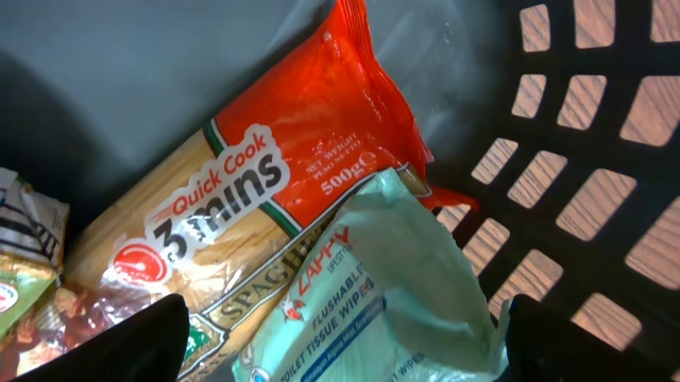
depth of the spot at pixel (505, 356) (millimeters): 86
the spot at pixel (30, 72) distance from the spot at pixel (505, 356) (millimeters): 181
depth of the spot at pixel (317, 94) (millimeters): 135
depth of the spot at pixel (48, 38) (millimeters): 123
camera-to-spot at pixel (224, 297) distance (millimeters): 132
